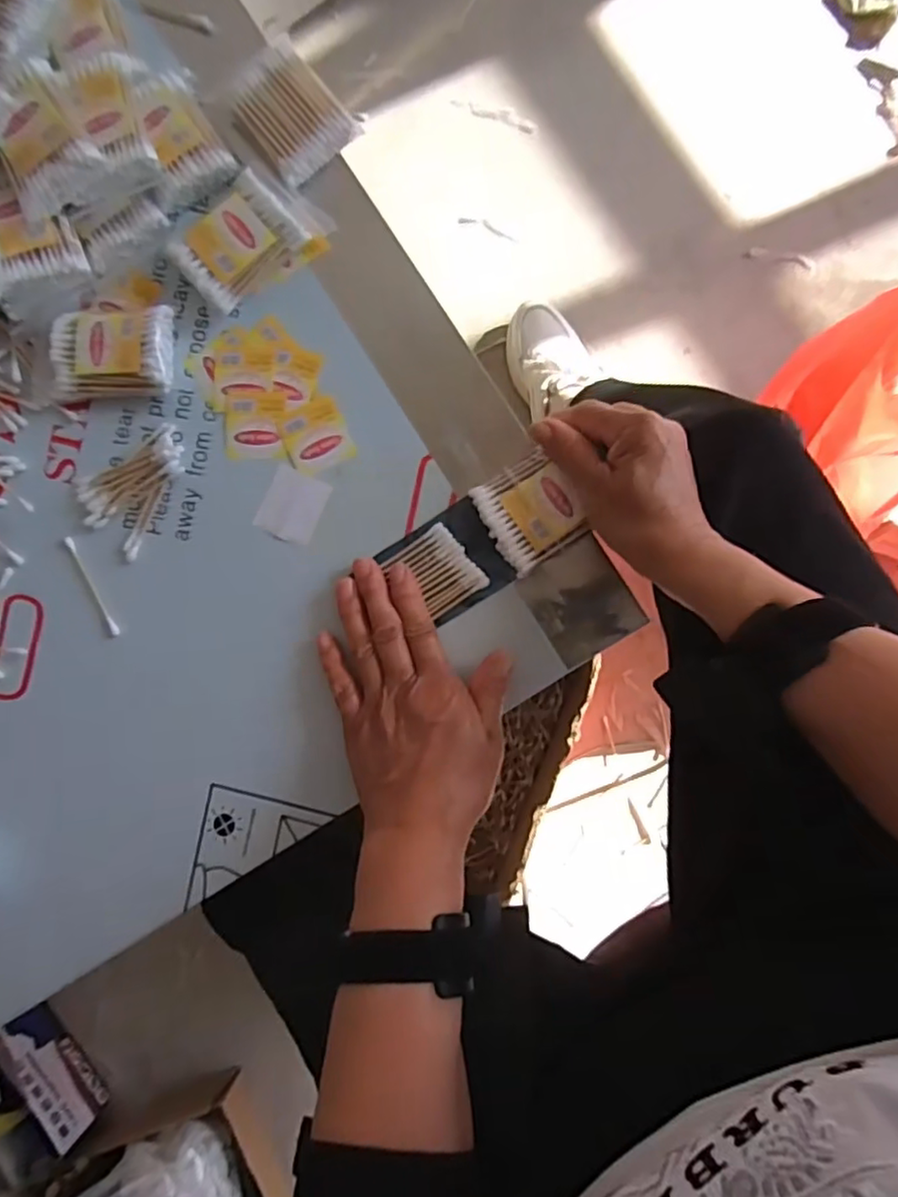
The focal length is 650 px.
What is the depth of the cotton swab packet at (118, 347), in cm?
41.5
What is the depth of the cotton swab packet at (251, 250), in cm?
40.6
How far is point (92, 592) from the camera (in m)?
0.417
